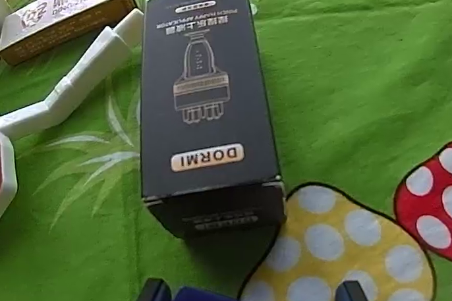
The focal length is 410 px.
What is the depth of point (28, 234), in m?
0.147
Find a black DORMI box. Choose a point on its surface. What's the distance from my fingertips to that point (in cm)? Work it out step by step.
Where the fingertips would meet: pixel (257, 293), depth ≈ 12.9 cm
Black DORMI box: pixel (209, 154), depth ≈ 10.9 cm
Forward = object depth - fingertip depth = 10.9 - 12.9 = -2.0 cm
Right of the fingertips ≈ -1.3 cm
Down from the fingertips ≈ -4.4 cm
Straight-line distance = sqrt(forward^2 + right^2 + down^2) = sqrt((-2.0)^2 + (-1.3)^2 + (-4.4)^2) = 5.0 cm
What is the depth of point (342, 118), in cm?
15.3
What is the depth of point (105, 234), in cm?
14.3
